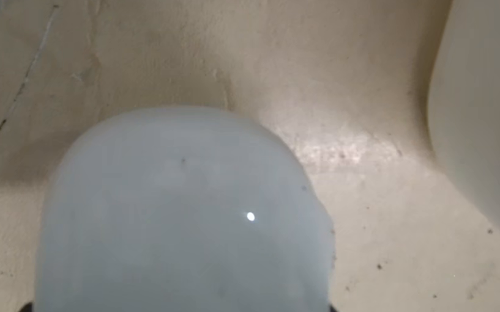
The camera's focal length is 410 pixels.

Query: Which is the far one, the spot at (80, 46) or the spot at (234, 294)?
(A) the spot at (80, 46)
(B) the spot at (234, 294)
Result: A
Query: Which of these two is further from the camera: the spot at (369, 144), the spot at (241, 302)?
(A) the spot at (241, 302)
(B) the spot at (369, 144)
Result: B
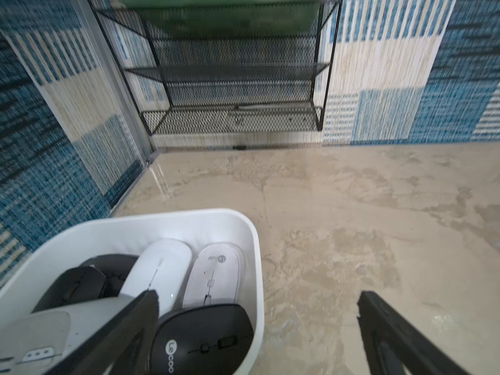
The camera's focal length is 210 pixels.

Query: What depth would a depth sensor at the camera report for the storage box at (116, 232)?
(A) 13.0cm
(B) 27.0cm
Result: B
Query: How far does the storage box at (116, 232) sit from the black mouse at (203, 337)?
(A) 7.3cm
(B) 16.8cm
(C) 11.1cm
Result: B
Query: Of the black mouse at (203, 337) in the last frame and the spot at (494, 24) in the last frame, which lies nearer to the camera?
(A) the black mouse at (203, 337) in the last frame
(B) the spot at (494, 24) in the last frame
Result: A
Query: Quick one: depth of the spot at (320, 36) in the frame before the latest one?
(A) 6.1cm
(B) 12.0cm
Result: B
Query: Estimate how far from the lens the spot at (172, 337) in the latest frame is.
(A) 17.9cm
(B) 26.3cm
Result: A
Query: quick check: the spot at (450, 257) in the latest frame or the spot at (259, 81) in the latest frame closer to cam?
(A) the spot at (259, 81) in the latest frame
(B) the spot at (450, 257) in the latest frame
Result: B
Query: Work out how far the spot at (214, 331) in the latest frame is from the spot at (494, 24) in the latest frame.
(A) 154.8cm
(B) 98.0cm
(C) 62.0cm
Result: C
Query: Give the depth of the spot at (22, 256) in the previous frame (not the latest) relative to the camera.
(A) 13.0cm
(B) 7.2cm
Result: A
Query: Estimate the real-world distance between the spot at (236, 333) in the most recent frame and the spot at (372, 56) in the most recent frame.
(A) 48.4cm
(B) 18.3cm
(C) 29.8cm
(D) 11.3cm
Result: A
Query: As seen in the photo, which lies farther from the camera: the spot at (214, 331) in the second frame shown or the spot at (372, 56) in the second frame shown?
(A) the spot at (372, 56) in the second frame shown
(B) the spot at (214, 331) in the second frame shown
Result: A
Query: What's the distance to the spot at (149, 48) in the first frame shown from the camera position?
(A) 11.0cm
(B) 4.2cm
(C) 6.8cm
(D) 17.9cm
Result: A
